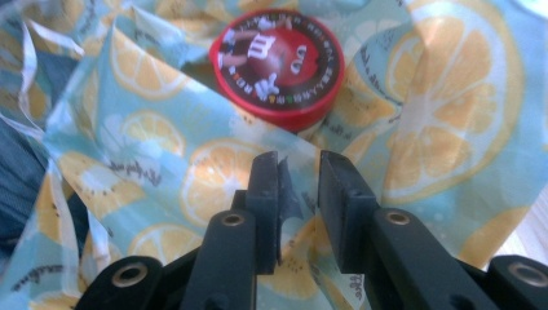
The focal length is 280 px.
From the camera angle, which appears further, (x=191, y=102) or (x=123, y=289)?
(x=191, y=102)

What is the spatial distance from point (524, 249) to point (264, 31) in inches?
8.69

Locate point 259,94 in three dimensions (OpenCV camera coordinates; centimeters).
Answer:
(-0.6, -2.7, 12.6)

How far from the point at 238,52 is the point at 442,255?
0.376 feet

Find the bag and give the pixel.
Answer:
(454, 97)

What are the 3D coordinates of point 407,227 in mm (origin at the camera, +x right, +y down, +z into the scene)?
(31, 17, 65)

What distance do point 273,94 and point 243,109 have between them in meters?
0.021

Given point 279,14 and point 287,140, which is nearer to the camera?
point 287,140

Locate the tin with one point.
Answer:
(278, 61)

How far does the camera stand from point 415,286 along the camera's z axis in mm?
49

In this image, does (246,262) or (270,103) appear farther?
(270,103)

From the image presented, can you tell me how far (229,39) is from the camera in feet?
0.445

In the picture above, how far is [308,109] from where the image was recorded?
12.6cm

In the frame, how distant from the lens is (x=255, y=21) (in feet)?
0.459

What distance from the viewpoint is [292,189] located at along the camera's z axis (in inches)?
4.18

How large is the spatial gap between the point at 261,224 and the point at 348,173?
3.0cm

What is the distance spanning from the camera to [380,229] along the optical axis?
65 millimetres

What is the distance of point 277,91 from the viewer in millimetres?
126

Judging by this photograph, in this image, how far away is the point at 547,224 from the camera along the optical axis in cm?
19.6
